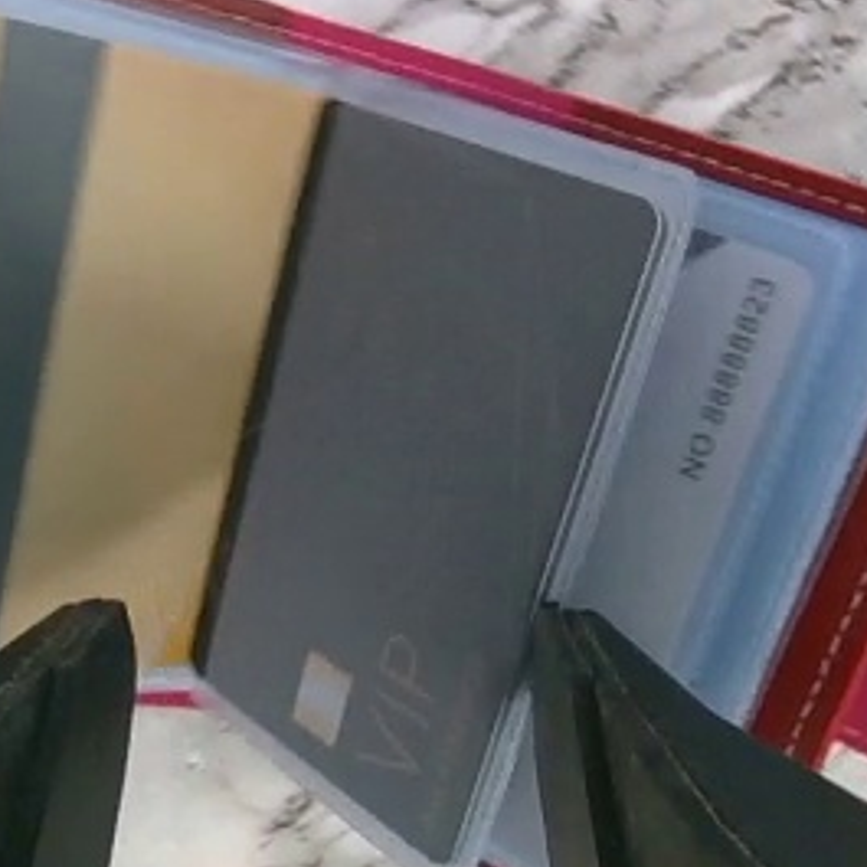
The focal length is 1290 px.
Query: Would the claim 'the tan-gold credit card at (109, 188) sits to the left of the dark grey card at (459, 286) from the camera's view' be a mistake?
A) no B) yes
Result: A
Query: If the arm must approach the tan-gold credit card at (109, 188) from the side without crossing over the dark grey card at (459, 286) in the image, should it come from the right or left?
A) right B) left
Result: B
